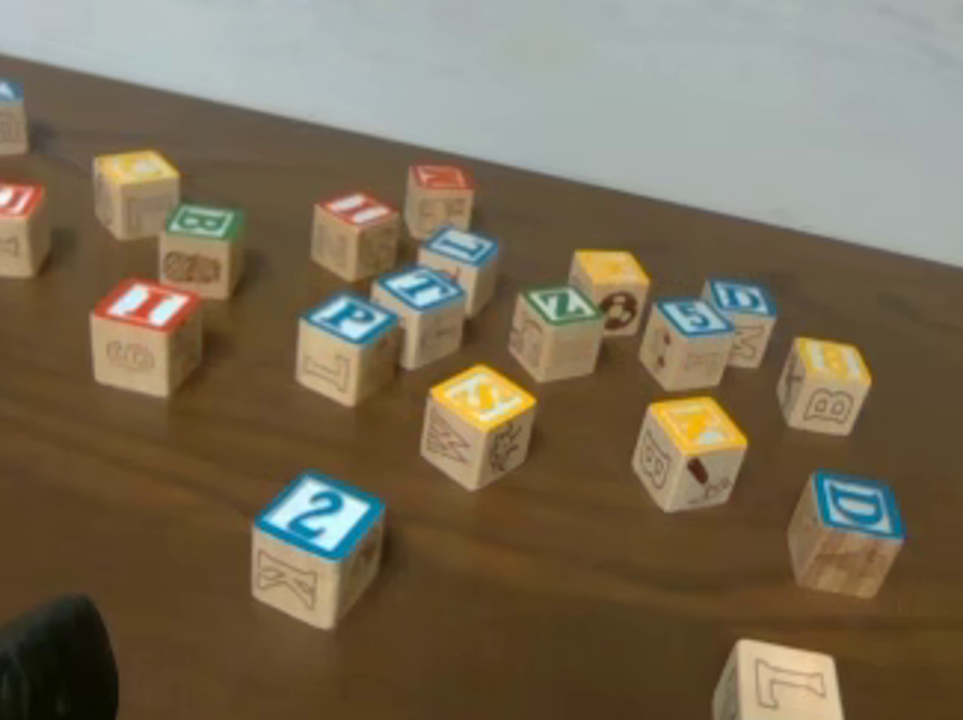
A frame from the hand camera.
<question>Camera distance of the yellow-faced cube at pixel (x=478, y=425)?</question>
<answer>34.3 cm</answer>
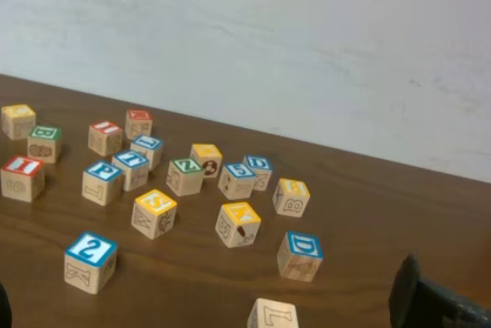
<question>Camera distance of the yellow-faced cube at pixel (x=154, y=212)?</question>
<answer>34.3 cm</answer>
